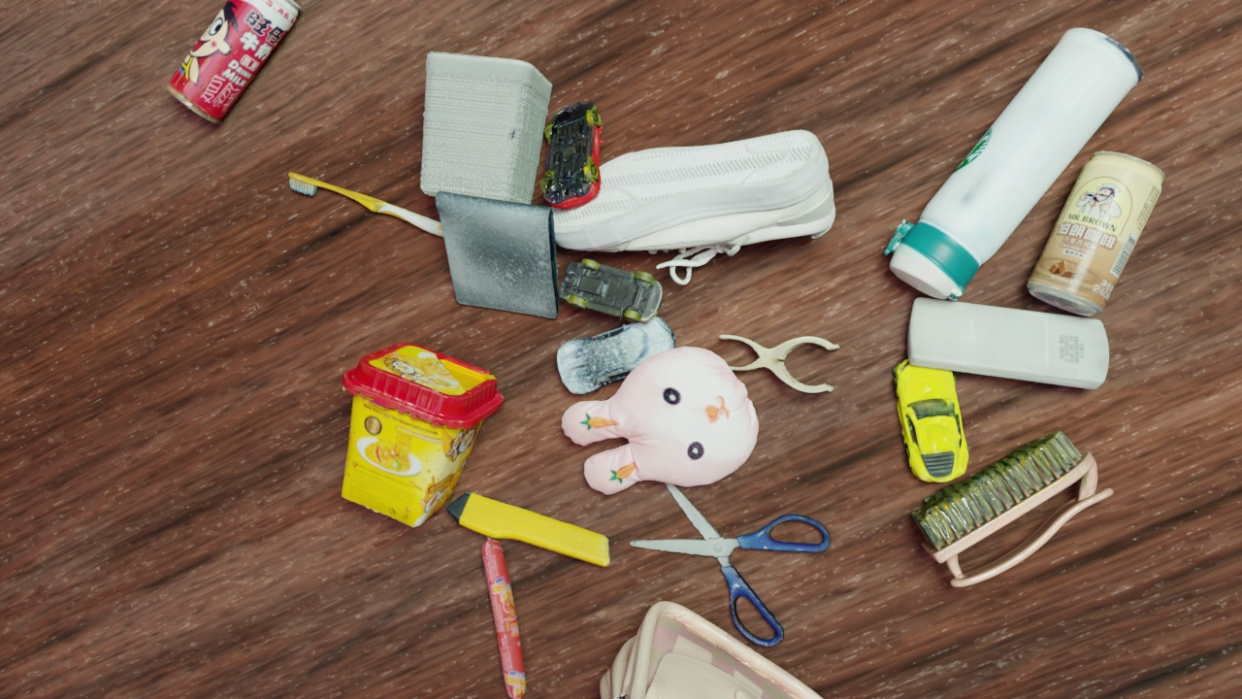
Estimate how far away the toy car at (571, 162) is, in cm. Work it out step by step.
Edges: (572, 104), (569, 209)
True size ≈ 8.9 cm
Size in the image = √((572 − 569)² + (209 − 104)²) = 105 px
Focal length ≈ 890 px
Distance = focal length × true size / size in the image = 890 × 8.9 / 105 = 75.4 cm
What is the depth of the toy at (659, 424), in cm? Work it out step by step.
Edges: (584, 475), (748, 396)
True size ≈ 15.3 cm
Size in the image = √((748 − 584)² + (475 − 396)²) = 182 px
Distance = focal length × true size / size in the image = 890 × 15.3 / 182 = 74.8 cm
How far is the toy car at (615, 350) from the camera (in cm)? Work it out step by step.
Edges: (558, 373), (673, 335)
True size ≈ 10.4 cm
Size in the image = √((673 − 558)² + (373 − 335)²) = 121 px
Distance = focal length × true size / size in the image = 890 × 10.4 / 121 = 76.5 cm
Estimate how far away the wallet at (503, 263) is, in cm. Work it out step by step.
Edges: (495, 199), (495, 309)
True size ≈ 9.3 cm
Size in the image = 309 − 199 = 110 px
Distance = focal length × true size / size in the image = 890 × 9.3 / 110 = 75.2 cm
